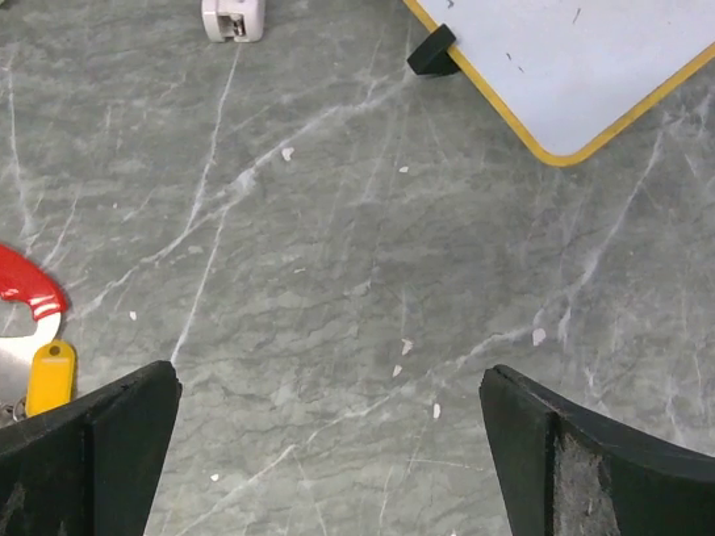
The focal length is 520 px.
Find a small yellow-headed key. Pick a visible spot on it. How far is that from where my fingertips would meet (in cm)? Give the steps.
Where the fingertips would meet: at (338, 370), depth ≈ 14.9 cm
Small yellow-headed key: at (51, 373), depth ≈ 29.4 cm
Forward = object depth - fingertip depth = 29.4 - 14.9 = 14.5 cm
Right of the fingertips ≈ -16.7 cm
Down from the fingertips ≈ 1.9 cm
Straight-line distance = √(forward² + right² + down²) = √(14.5² + (-16.7)² + 1.9²) = 22.2 cm
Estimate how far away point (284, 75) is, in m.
0.350
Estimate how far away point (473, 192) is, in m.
0.326
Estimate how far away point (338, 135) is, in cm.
33.8
